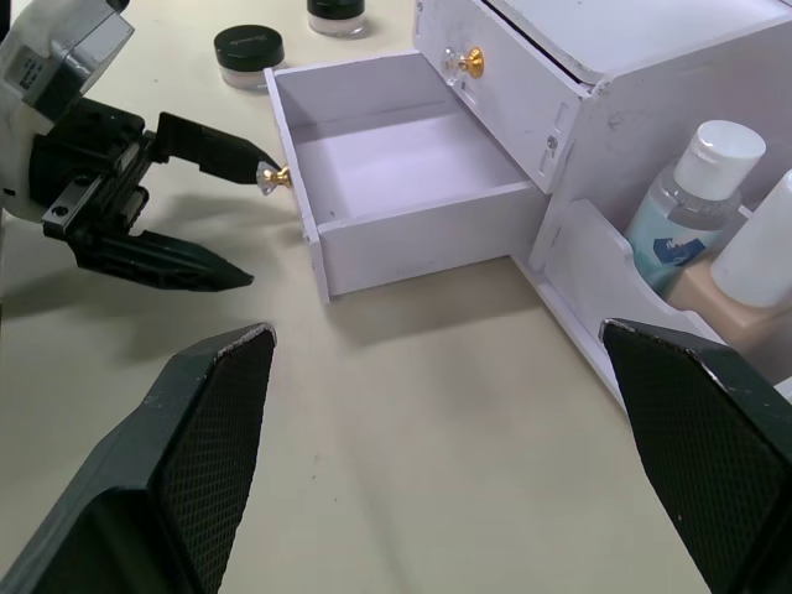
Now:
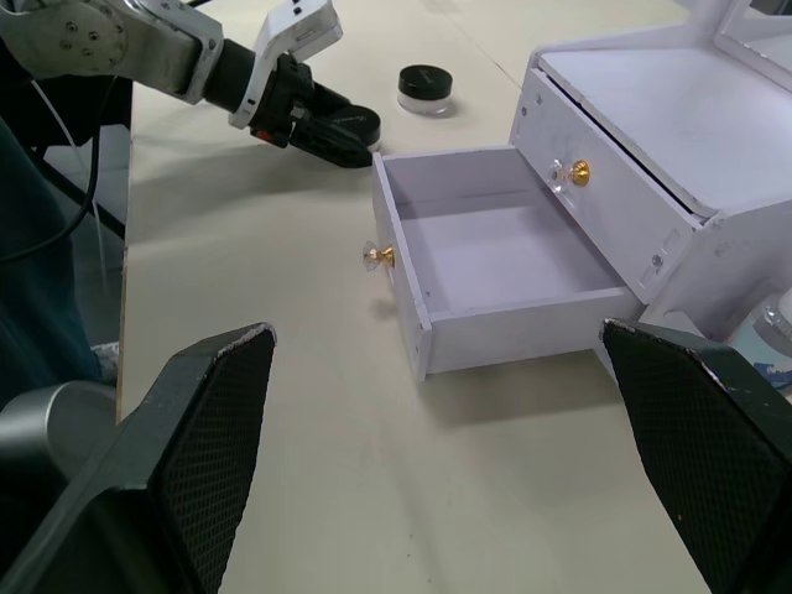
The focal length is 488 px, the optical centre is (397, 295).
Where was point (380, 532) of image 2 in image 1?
[287, 458]
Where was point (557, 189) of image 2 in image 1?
[453, 84]
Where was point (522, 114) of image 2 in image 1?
[419, 10]
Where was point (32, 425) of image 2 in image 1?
out of view
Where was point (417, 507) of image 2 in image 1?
[326, 430]
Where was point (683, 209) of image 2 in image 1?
[571, 79]
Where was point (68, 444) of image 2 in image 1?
out of view
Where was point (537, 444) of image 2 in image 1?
[453, 355]
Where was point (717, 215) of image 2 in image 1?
[602, 80]
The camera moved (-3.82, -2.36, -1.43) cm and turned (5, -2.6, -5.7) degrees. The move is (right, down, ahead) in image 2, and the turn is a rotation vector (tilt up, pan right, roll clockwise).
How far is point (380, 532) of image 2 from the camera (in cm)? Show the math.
Same point in image 1: (287, 458)
Lens distortion: small
Corrected for the turn = (287, 458) rotated by (-5, 2.6, 5.7) degrees = (289, 494)
Disparity in x = 289 - 380 = -91 px
Pixels from centre = 289 - 397 = -108 px
Depth = (focal length · move right - pixels from centre · move ahead) / disparity = (488 · (-3.82) - (-108) · (-1.43)) / (-91) = (-1864.16 - 154.44) / (-91) = -2018.6 / (-91) = 22.2 cm
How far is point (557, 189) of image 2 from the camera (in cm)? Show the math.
Same point in image 1: (453, 84)
Lens distortion: small
Corrected for the turn = (453, 84) rotated by (-5, 2.6, 5.7) degrees = (491, 139)
Disparity in x = 491 - 557 = -66 px
Pixels from centre = 491 - 397 = 94 px
Depth = (focal length · move right - pixels from centre · move ahead) / disparity = (488 · (-3.82) - 94 · (-1.43)) / (-66) = (-1864.16 - (-134.42)) / (-66) = -1729.74 / (-66) = 26.2 cm
